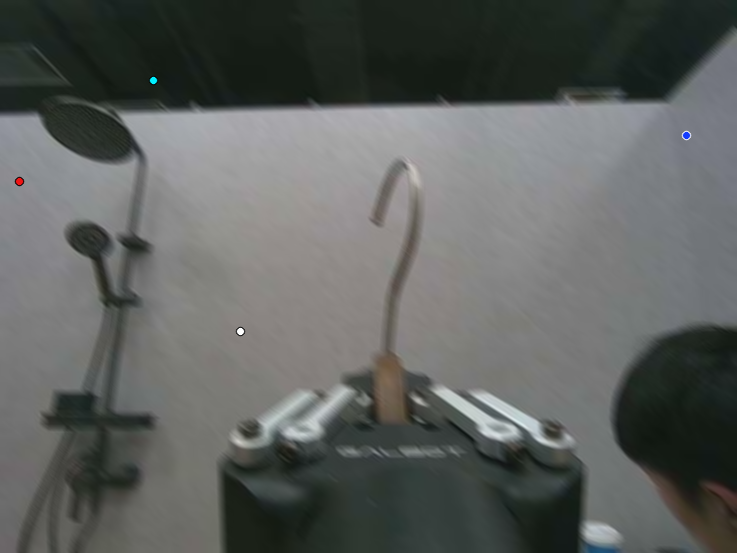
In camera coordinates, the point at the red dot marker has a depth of one hundred fifty-eight centimetres.
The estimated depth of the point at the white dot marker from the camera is one hundred forty-two centimetres.
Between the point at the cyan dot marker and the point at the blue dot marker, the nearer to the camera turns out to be the point at the blue dot marker.
